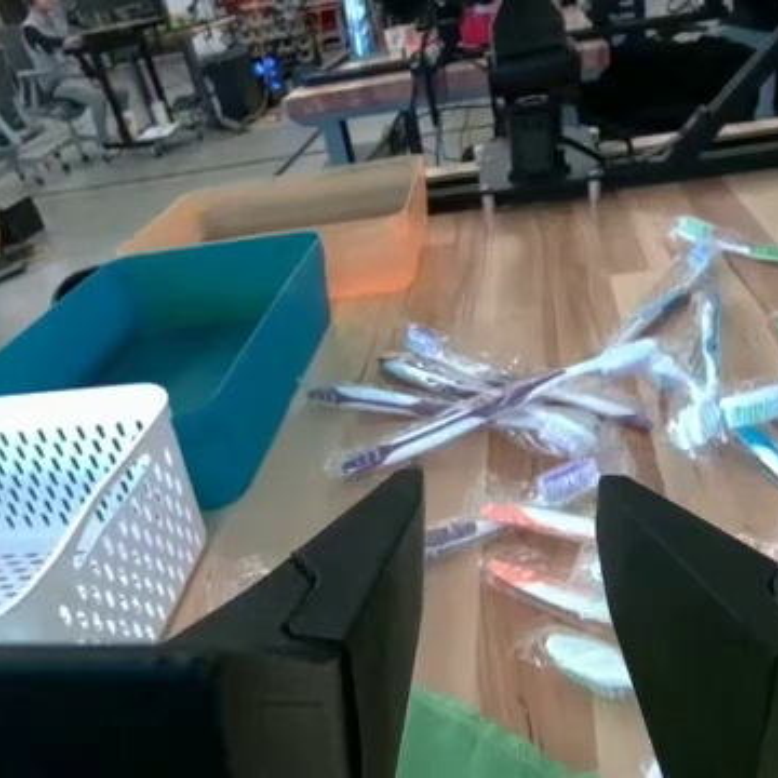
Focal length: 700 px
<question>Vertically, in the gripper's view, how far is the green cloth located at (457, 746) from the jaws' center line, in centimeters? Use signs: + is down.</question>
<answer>+14.7</answer>
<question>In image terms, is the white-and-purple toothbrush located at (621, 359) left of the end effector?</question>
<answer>no</answer>
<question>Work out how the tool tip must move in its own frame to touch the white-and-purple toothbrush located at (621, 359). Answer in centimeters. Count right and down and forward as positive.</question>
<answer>+8.8, +6.4, +29.2</answer>
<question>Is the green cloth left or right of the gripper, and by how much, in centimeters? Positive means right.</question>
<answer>-0.8</answer>
